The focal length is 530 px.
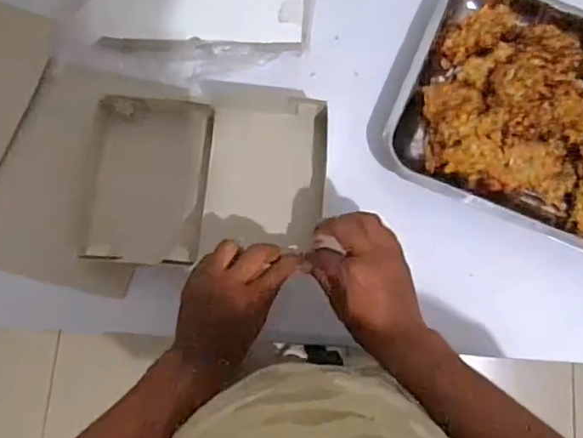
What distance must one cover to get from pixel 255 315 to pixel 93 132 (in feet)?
0.94

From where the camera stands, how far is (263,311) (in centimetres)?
48.0

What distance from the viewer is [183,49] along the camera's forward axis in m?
0.60

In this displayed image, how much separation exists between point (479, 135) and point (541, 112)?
0.221 ft

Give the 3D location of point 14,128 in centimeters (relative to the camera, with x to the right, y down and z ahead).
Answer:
(-30.3, -10.4, 62.9)

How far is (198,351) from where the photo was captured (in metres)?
0.46

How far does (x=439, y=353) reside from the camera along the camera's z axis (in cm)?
43.9

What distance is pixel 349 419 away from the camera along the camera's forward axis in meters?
0.32

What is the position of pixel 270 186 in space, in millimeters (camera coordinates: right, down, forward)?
(-19, -36, 572)

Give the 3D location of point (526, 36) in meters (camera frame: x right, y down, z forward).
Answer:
(0.254, -0.197, 0.529)

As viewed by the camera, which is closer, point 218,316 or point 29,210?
point 218,316

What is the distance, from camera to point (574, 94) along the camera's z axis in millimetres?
500

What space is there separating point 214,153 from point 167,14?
17.1cm

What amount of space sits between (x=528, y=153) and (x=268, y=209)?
0.28 metres

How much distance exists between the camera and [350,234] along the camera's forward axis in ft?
1.51

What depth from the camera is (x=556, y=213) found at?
557 mm

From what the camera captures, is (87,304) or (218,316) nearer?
(218,316)

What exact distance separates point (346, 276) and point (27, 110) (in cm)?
41.3

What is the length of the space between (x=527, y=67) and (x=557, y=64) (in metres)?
0.03

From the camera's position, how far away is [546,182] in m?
0.54
